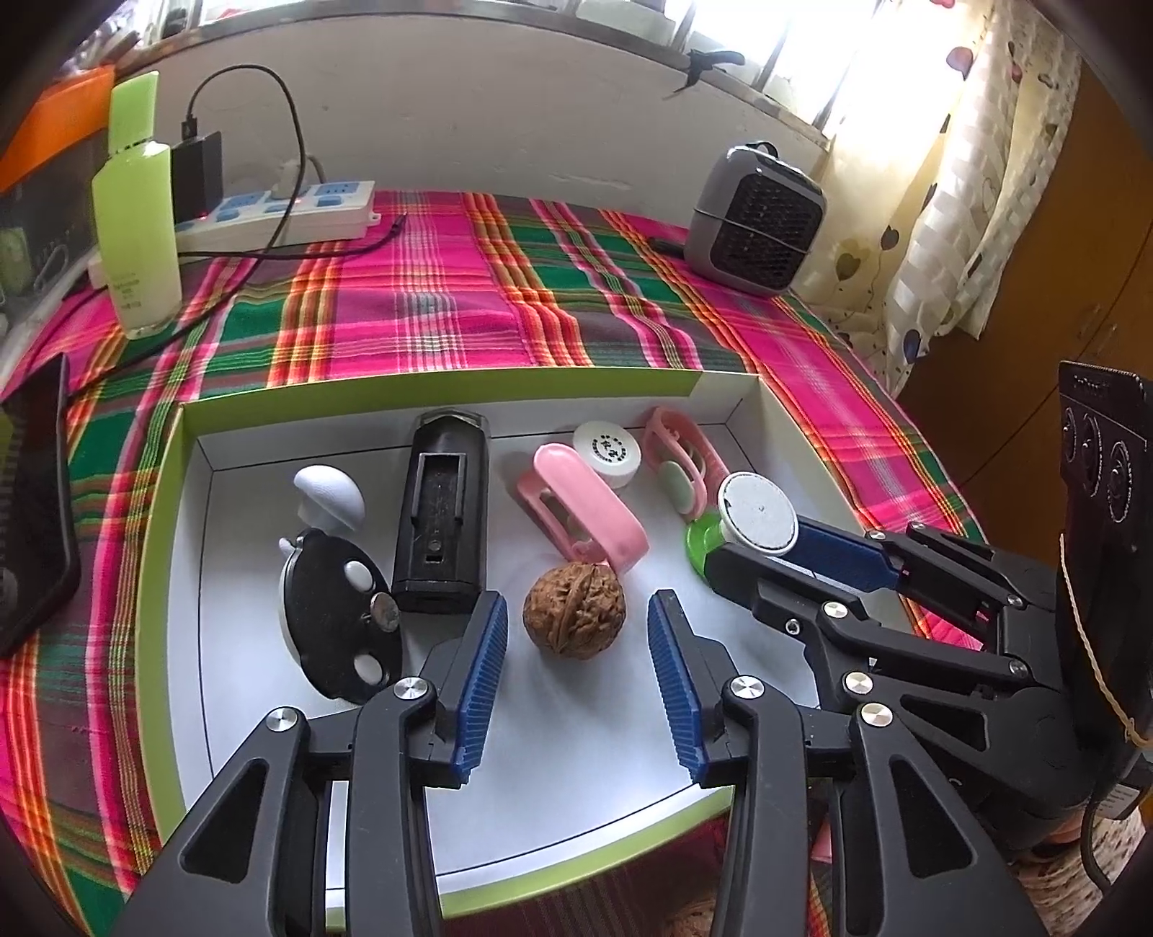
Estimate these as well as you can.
Q: How much is the width of the walnut at (574, 610)?
A: 2.8 centimeters.
Q: How far into the scene is the power strip at (330, 210), counting from the camera?
A: 22.6 centimeters.
Q: How far does the small grey heater at (758, 212) lie from the point of view of this shot?
A: 29.9 centimeters.
